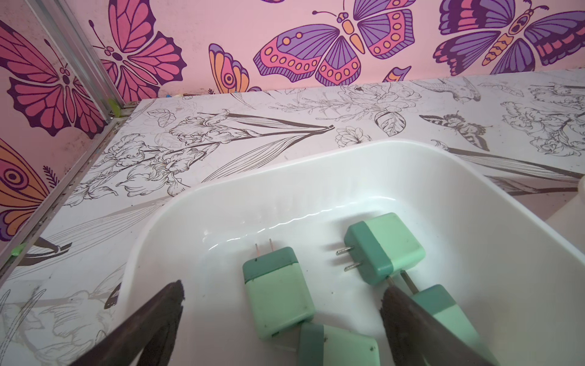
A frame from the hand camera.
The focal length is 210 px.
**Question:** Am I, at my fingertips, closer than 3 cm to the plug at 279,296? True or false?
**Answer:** False.

